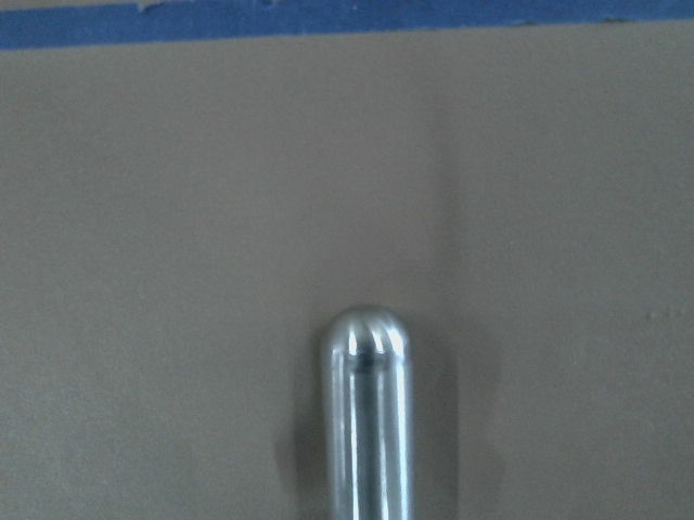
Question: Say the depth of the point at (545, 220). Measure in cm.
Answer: 13.8cm

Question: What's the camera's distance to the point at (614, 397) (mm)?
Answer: 149mm

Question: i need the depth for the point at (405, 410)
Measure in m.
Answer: 0.134m

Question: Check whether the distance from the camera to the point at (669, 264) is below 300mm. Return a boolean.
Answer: True

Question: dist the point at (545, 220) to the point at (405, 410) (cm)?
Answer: 6.4cm

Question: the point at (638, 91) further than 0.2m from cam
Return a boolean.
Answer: False

